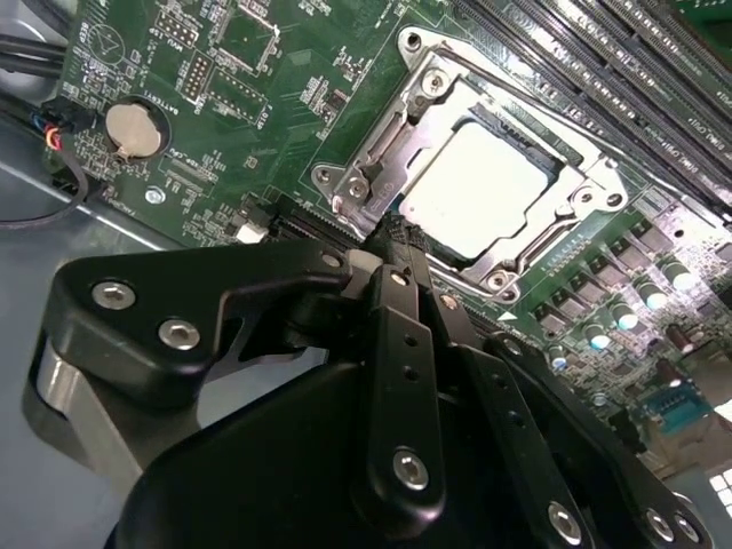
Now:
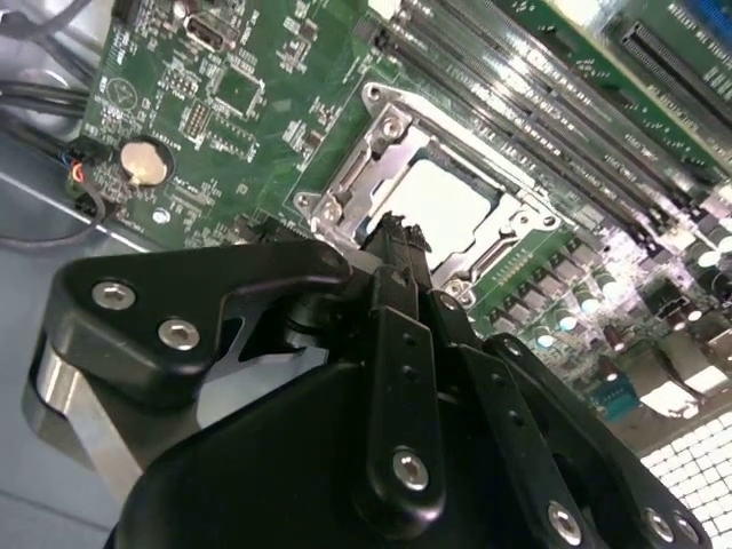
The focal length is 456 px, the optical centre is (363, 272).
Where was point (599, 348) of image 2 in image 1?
[660, 349]
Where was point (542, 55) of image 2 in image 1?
out of view
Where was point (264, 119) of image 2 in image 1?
[279, 75]
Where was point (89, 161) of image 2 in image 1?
[68, 127]
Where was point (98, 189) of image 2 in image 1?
[81, 163]
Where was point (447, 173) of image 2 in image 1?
[498, 140]
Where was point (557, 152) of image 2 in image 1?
[631, 115]
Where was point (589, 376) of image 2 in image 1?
[644, 382]
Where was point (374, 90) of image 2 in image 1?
[413, 37]
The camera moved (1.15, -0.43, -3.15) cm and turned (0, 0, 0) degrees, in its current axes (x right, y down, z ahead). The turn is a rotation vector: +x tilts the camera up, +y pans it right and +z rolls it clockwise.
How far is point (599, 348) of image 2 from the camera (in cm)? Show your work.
Same point in image 1: (660, 349)
Lens distortion: small
With the camera's turn undone = (660, 349) rotated by (0, 0, 0) degrees = (660, 349)
Disparity in x = 660 − 599 = 61 px
Pixels from centre = 660 − 363 = 297 px
Depth = (focal length × move right − pixels from centre × move ahead) ÷ disparity = (456 × 1.15 − 297 × (-3.15)) ÷ 61 = (524.4 − (-935.55)) ÷ 61 = 1459.95 ÷ 61 = 23.9 cm
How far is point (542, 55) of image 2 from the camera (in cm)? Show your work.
Same point in image 1: out of view, so can't triangulate
Depth by eye ≈ 16.0 cm
